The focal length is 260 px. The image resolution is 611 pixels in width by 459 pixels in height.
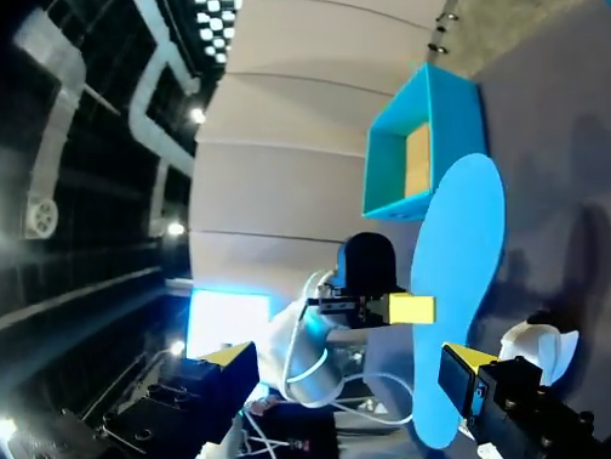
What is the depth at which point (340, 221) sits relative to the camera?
1.967m

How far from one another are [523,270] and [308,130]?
5.876 feet

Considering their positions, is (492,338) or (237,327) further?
(237,327)

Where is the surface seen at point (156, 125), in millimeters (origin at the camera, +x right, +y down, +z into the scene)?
(-3114, -2145, 4295)

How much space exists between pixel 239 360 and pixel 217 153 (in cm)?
192.2

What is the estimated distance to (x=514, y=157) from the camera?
1.072ft

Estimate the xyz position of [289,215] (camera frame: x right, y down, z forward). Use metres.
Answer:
(-0.125, -0.106, 1.930)

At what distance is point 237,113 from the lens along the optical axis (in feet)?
5.986

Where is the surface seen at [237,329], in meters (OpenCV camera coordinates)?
(-0.541, 0.734, 1.783)

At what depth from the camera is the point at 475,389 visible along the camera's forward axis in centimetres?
5.9

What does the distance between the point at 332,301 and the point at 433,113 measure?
1.237ft

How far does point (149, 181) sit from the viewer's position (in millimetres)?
4598

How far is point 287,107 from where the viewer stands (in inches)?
74.55

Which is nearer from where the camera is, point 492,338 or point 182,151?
point 492,338

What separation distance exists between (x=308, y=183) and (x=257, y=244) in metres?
0.604

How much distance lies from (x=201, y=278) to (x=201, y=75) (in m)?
4.778

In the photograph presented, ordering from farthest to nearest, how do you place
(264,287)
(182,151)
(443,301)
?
(182,151) > (264,287) > (443,301)

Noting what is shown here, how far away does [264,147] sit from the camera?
71.29 inches

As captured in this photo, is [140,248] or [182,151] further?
[182,151]

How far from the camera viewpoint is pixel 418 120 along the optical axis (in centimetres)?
64.5

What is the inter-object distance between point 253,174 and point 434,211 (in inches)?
69.53

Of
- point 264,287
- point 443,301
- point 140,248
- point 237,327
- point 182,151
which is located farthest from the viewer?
point 182,151

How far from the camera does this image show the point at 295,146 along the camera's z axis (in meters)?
1.807
